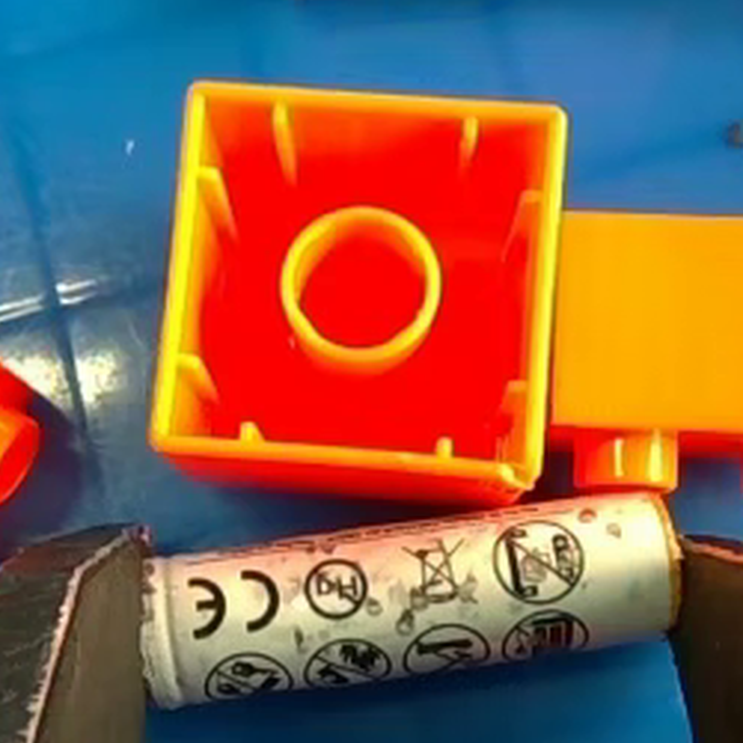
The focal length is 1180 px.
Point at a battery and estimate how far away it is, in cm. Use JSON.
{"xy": [518, 583], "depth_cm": 10.1}
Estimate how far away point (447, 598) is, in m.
0.101
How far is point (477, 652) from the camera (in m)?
0.102
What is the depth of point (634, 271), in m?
0.100
